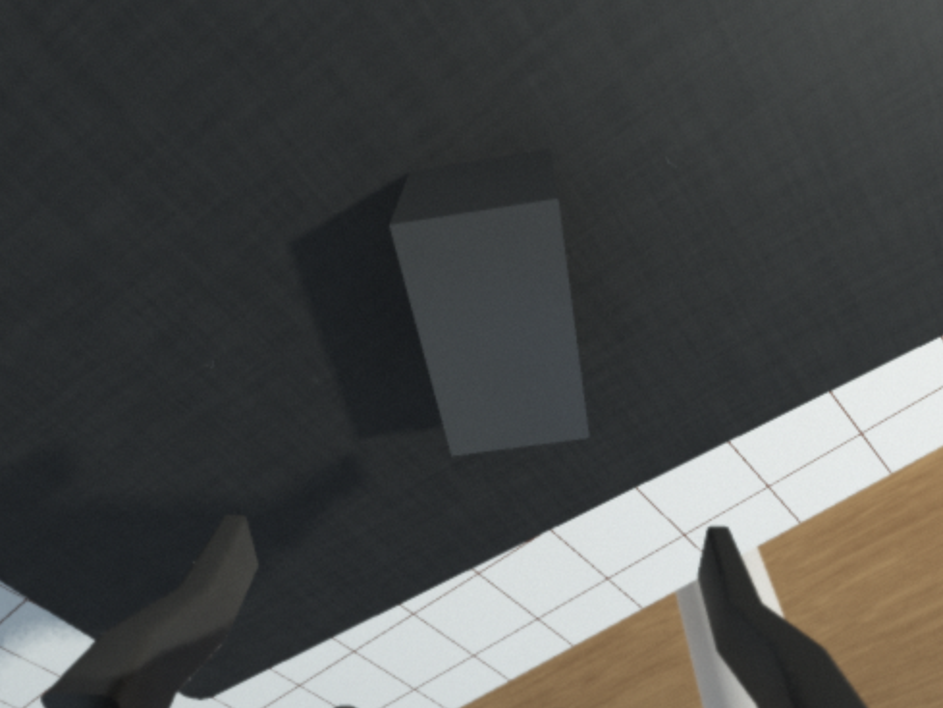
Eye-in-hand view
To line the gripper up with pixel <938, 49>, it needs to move 5.4 inches to the right.
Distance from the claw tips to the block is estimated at 3.1 inches.
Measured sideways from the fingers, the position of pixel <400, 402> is 1.6 inches to the left.
